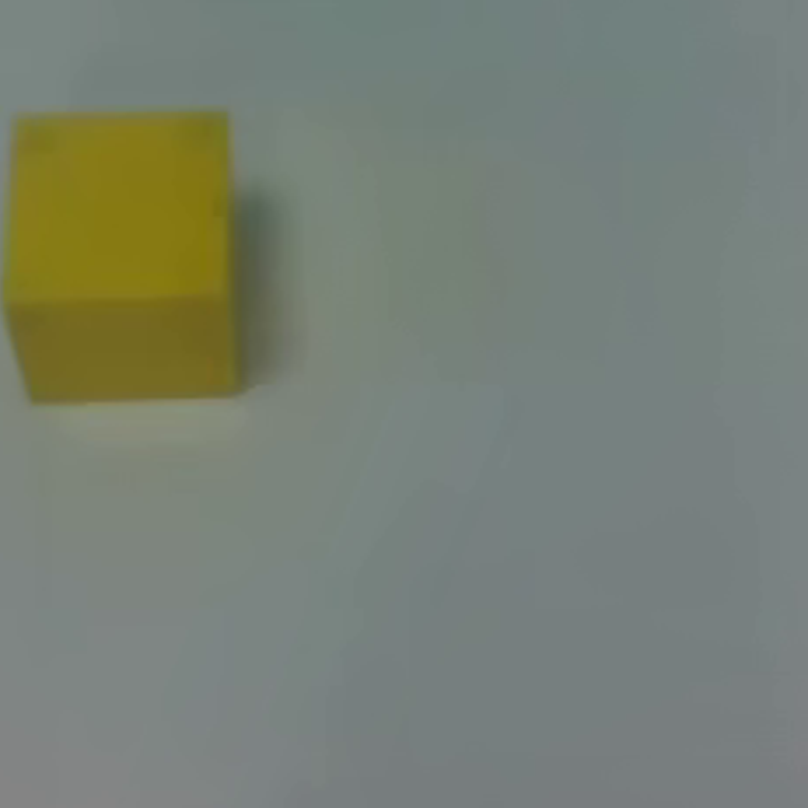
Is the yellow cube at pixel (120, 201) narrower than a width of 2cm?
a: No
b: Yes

a

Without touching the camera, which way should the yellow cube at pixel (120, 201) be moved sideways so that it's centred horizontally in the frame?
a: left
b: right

b

